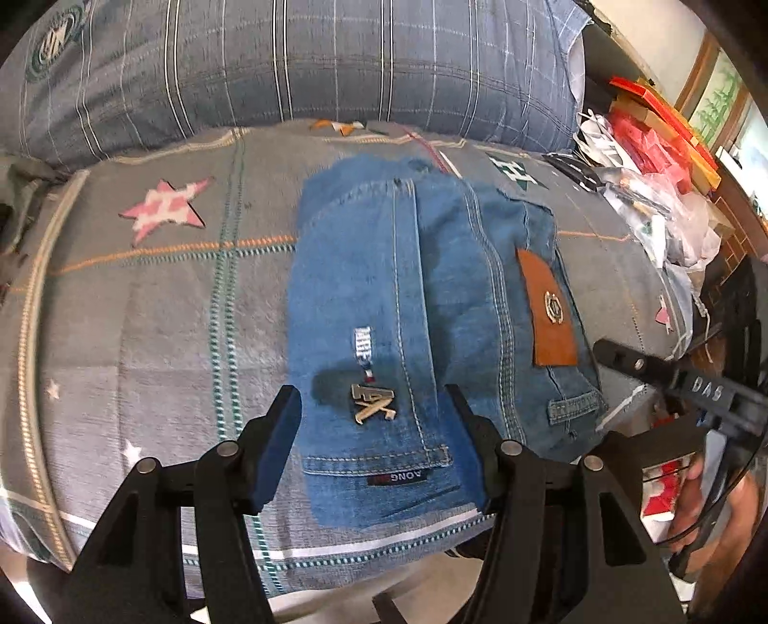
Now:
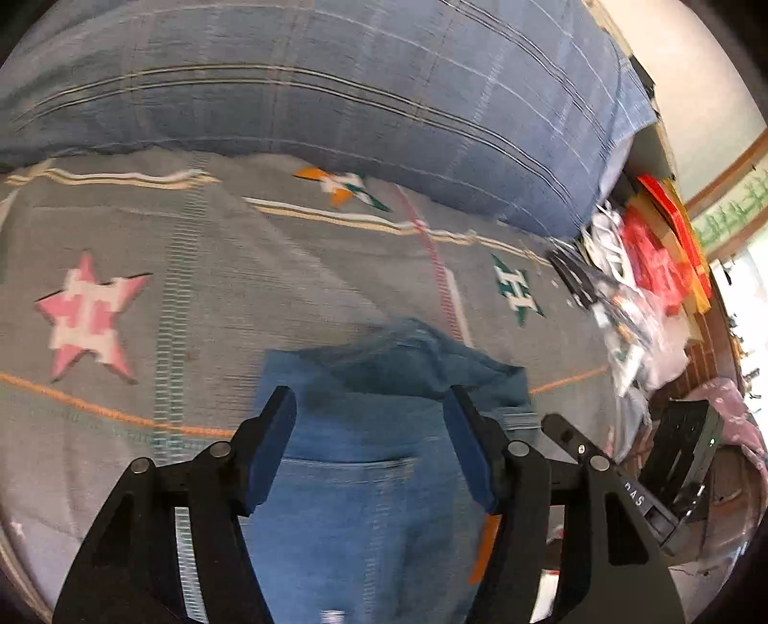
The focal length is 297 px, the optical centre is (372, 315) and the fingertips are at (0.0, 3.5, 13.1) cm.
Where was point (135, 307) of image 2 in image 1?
[202, 194]
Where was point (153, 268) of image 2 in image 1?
[215, 174]
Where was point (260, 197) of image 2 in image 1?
[288, 134]
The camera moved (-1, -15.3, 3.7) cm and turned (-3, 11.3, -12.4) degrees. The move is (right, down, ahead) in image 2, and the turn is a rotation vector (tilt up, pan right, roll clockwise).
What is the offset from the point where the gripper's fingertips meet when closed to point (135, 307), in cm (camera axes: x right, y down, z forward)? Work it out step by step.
Same point in image 1: (202, 194)
Lens distortion: too large to triangulate
Depth ~ 15.0 cm
Right of the camera ~ -15.8 cm
Down from the camera ~ -0.5 cm
From the fingertips = (right, down, depth) - fingertips = (-15.8, -0.5, 15.0) - (0.0, 3.5, 13.1) = (-15.8, -4.0, 1.9) cm
If I closed now, would that point be between the fingertips? no
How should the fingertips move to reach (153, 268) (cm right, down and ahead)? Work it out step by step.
Same point in image 1: (215, 174)
Lens distortion: too large to triangulate
Depth ~ 16.6 cm
Right of the camera ~ -15.5 cm
Down from the camera ~ -3.3 cm
From the fingertips = (right, down, depth) - fingertips = (-15.5, -3.3, 16.6) - (0.0, 3.5, 13.1) = (-15.5, -6.8, 3.5) cm
If I closed now, would that point be between the fingertips? no
